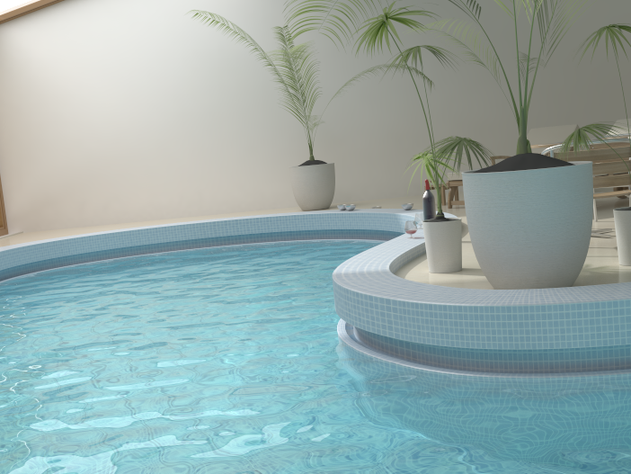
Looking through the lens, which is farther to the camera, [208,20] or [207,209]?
[207,209]

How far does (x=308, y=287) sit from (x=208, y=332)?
1.52m

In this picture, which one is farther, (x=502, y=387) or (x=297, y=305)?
(x=297, y=305)

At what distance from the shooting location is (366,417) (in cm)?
323

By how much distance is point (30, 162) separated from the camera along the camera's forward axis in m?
12.4

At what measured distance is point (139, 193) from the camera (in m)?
12.4

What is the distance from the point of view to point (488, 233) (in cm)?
405

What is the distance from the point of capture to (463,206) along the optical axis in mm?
9766

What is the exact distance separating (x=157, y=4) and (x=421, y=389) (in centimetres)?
1001

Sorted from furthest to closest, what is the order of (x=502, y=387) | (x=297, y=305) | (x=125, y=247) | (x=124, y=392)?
(x=125, y=247) > (x=297, y=305) > (x=124, y=392) > (x=502, y=387)

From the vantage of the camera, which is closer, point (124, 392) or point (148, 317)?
point (124, 392)

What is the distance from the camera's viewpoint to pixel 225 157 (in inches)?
488

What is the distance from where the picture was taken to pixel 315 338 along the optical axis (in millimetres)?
4681

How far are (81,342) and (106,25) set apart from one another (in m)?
8.18

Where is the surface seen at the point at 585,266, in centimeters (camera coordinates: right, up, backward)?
(161, -18, -478)

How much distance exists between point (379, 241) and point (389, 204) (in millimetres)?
2118

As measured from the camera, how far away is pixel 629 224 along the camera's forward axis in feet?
15.1

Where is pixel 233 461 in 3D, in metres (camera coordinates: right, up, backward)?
(-0.30, -0.82, -2.88)

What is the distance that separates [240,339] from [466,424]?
207cm

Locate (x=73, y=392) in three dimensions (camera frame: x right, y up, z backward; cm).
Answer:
(-122, -79, -399)

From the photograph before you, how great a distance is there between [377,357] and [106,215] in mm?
9142

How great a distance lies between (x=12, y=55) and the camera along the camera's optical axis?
1219 cm

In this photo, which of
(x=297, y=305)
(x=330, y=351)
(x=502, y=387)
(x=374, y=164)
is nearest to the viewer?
(x=502, y=387)
